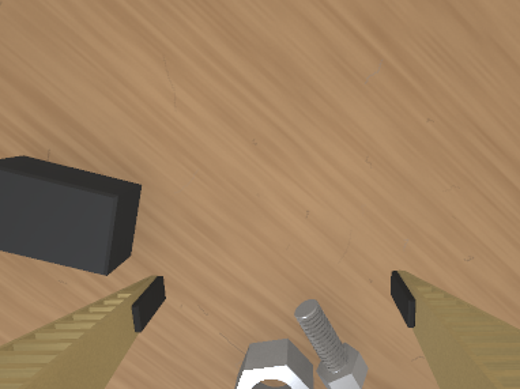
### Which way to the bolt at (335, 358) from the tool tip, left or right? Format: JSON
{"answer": "right"}

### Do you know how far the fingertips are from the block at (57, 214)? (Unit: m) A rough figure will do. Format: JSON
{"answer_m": 0.09}

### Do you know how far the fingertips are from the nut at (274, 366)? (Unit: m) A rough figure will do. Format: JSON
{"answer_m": 0.04}

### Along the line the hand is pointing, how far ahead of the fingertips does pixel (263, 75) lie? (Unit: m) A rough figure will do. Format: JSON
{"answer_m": 0.02}

